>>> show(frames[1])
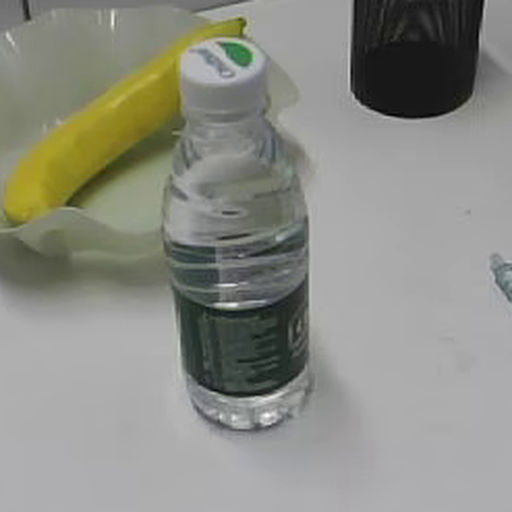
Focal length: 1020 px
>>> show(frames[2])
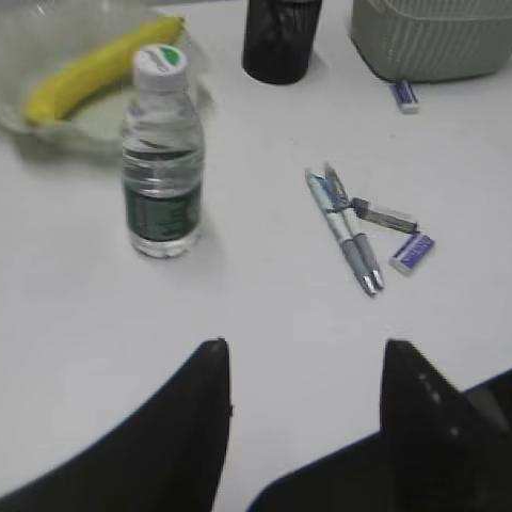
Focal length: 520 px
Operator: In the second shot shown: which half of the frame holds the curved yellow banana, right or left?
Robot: left
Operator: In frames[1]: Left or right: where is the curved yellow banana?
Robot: left
